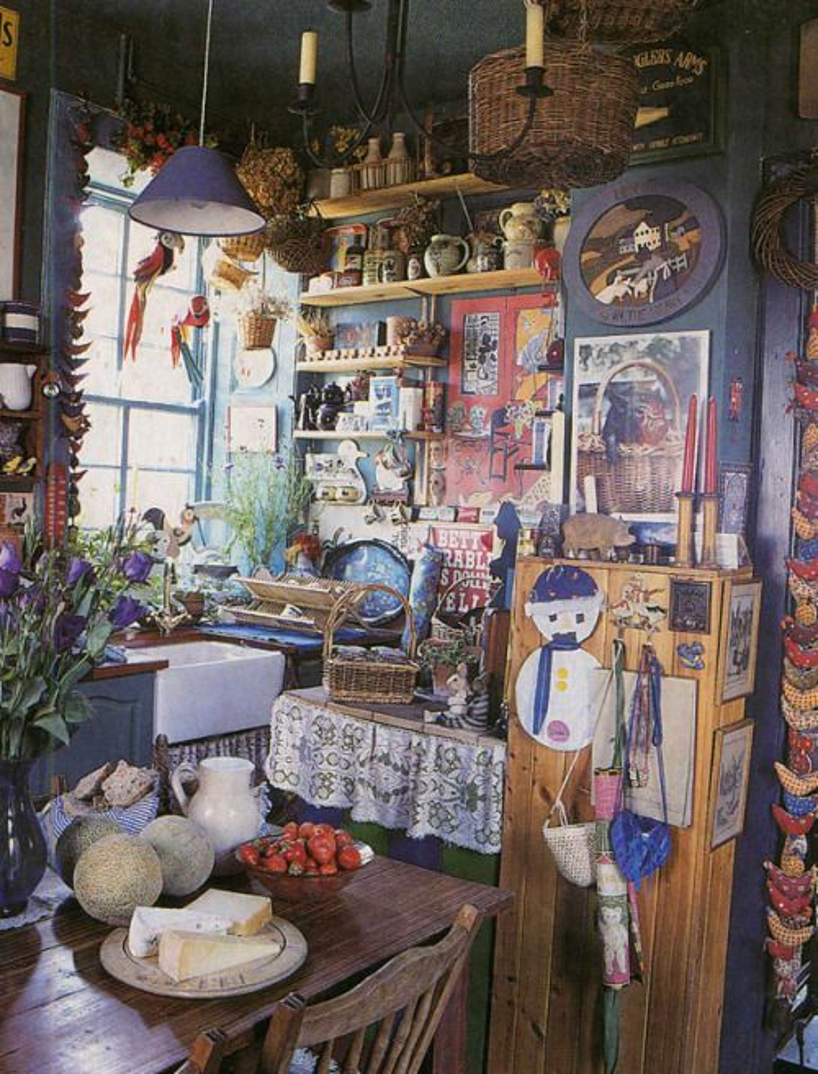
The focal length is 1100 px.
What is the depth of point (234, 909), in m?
1.884
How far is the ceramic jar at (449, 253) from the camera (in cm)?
548.8
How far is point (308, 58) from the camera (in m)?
2.590
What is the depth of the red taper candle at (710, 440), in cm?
278.3
